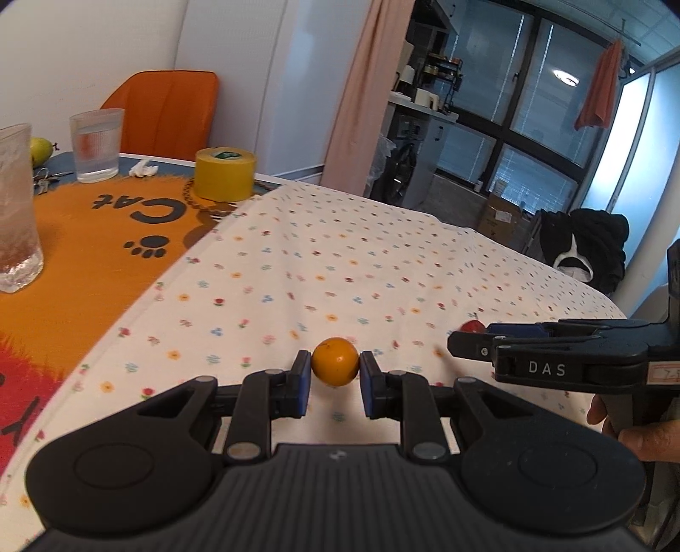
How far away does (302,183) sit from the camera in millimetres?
461

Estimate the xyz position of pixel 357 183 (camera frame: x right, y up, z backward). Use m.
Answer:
(0.085, 0.410, -1.245)

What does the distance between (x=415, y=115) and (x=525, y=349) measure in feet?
5.847

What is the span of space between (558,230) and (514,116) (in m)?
1.740

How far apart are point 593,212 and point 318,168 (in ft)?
3.750

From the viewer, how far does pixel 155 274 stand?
0.226 metres

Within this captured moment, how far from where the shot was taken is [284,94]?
29.36 inches

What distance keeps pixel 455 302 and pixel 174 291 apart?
24.5cm

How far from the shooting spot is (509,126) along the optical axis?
2.130 metres

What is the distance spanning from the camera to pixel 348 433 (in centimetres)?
16.0

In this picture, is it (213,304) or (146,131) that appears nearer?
(213,304)

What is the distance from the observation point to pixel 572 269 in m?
0.972

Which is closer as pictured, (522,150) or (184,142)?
(184,142)

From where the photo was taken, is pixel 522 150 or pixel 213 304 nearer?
pixel 213 304

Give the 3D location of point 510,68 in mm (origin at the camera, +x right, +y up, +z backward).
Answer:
(1477, 1832, -1911)

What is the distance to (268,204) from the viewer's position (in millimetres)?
325

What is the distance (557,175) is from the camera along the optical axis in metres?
2.079

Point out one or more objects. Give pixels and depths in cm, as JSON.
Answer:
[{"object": "small orange fruit", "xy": [335, 367], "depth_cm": 14.1}]
